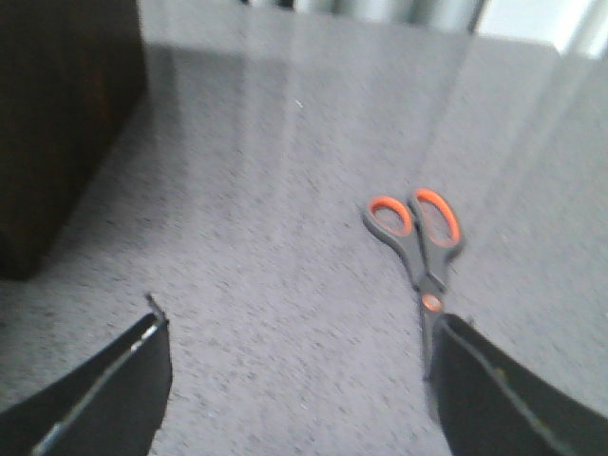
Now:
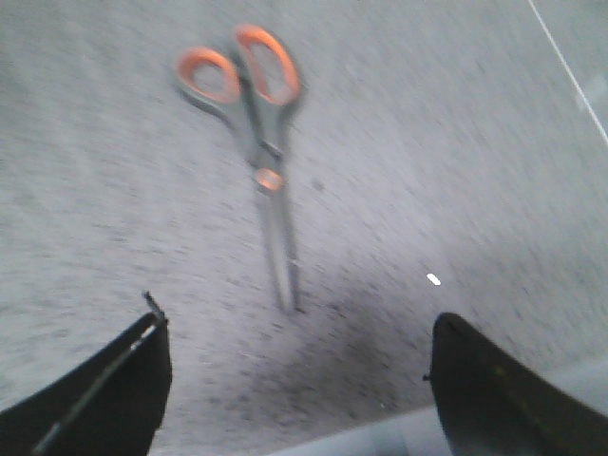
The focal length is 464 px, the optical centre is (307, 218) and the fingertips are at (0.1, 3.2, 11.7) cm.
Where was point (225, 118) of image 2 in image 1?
[400, 248]
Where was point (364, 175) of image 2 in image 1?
[513, 323]
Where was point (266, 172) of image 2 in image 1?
[430, 297]
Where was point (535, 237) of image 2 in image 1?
out of view
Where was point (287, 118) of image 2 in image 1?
[449, 261]
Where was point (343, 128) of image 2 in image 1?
[495, 280]
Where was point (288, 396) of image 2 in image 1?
out of view
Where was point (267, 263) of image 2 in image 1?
[420, 371]
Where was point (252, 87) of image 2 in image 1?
[423, 231]
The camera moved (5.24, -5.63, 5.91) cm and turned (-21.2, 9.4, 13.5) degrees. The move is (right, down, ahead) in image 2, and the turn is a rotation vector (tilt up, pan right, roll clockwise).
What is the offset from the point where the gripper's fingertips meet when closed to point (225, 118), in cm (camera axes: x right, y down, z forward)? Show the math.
Same point in image 1: (400, 248)
Lens distortion: small
Without the rotation = (400, 248) rotated by (21.2, -9.4, -13.5) degrees = (309, 59)
Parallax in x = 309 - 225 = 84 px
Pixels from centre = 309 - 307 = 2 px
Depth = (focal length * move right - pixels from centre * move ahead) / parallax = (464 * 5.24 - 2 * 5.91) / 84 = (2431.36 - 11.82) / 84 = 2419.54 / 84 = 28.8 cm
Right of the camera = (x - centre x) * depth / focal length = (225 - 307) * 28.8 / 464 = -5.1 cm
Down from the camera = (y - centre y) * depth / focal length = (118 - 218) * 28.8 / 464 = -6.2 cm
From the fingertips = (right, down, depth) - fingertips = (-5.1, -6.2, 28.8) - (0.1, 3.2, 11.7) = (-5.2, -9.4, 17.1) cm
Is that point where the fingertips would close? no
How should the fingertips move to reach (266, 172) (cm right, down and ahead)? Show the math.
Same point in image 1: (430, 297)
Lens distortion: small
Without the rotation = (430, 297) rotated by (21.2, -9.4, -13.5) degrees = (347, 103)
Parallax in x = 347 - 266 = 81 px
Pixels from centre = 347 - 307 = 40 px
Depth = (focal length * move right - pixels from centre * move ahead) / parallax = (464 * 5.24 - 40 * 5.91) / 81 = (2431.36 - 236.4) / 81 = 2194.96 / 81 = 27.1 cm
Right of the camera = (x - centre x) * depth / focal length = (266 - 307) * 27.1 / 464 = -2.4 cm
Down from the camera = (y - centre y) * depth / focal length = (172 - 218) * 27.1 / 464 = -2.7 cm
From the fingertips = (right, down, depth) - fingertips = (-2.4, -2.7, 27.1) - (0.1, 3.2, 11.7) = (-2.5, -5.9, 15.4) cm
Is that point where the fingertips would close? no
